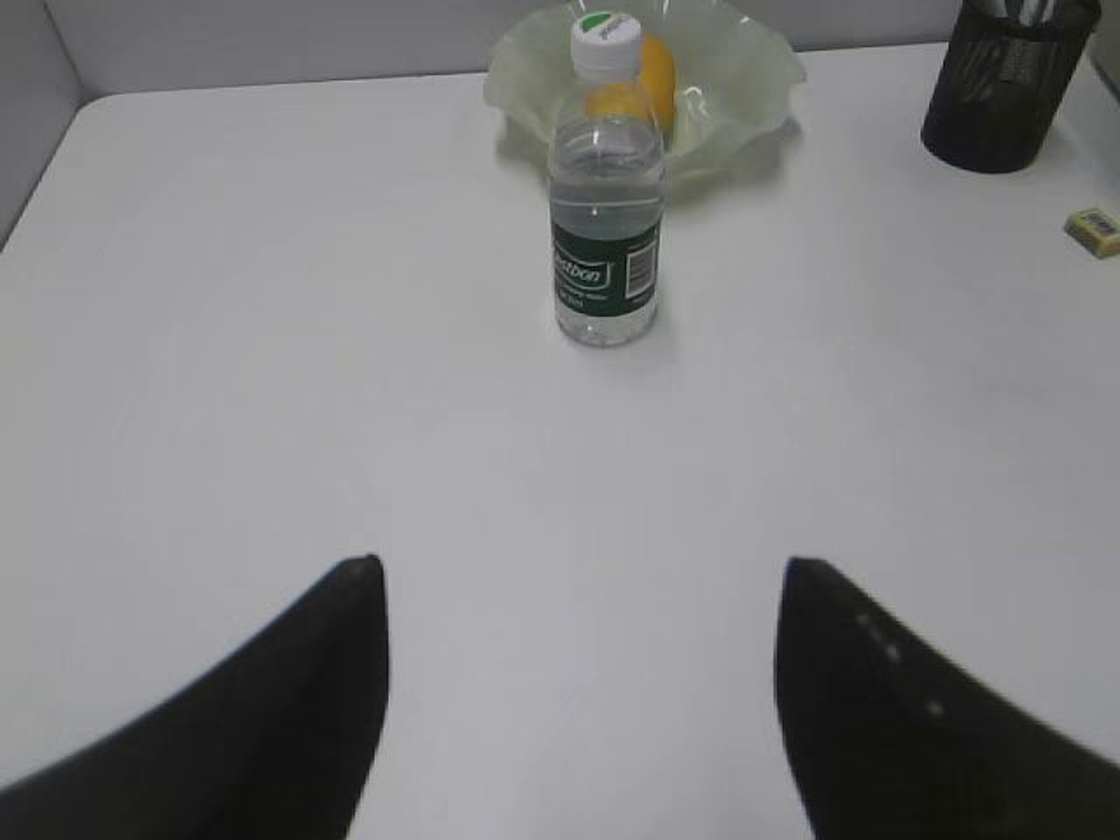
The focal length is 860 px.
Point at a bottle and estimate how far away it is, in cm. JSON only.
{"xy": [608, 153], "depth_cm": 40.4}
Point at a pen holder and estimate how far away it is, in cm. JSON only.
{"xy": [1012, 56], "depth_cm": 53.3}
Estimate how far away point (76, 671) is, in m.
0.359
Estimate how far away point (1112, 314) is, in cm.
49.3
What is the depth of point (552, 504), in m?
0.410
